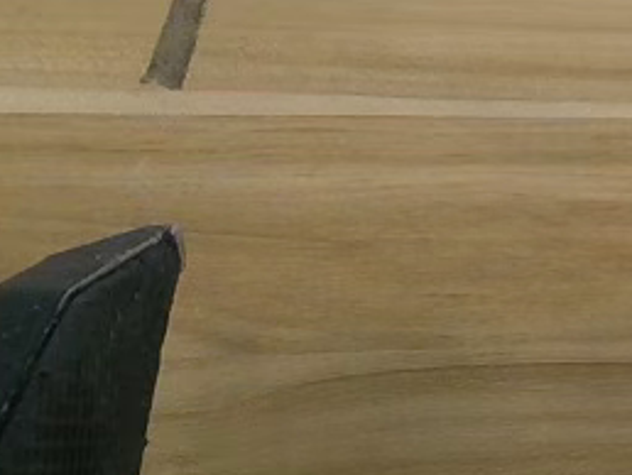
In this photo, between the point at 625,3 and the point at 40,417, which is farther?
the point at 625,3

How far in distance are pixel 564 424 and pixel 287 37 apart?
112 millimetres

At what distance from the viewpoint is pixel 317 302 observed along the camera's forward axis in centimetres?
17.7

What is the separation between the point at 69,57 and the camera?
0.216 meters

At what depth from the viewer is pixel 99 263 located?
0.284 ft

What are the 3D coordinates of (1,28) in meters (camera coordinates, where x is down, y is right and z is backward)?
(-0.047, -0.070, -0.220)

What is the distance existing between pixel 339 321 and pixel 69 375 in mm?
101

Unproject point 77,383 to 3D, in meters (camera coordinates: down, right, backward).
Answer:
(0.011, -0.018, -0.078)

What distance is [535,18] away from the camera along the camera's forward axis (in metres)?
0.236

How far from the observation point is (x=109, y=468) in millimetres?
85

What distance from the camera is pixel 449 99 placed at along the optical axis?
0.712 ft

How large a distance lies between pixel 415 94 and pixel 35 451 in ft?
0.523

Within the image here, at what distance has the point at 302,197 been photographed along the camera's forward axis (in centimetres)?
19.3

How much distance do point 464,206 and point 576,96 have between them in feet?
0.159

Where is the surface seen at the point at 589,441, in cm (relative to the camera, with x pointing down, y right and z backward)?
(3.5, 4.7, -16.2)

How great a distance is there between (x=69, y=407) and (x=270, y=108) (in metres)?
0.140

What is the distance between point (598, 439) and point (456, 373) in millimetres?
27

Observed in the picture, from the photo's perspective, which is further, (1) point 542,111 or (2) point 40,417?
(1) point 542,111

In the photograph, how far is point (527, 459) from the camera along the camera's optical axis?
0.160m

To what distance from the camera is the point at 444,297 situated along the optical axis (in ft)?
0.589
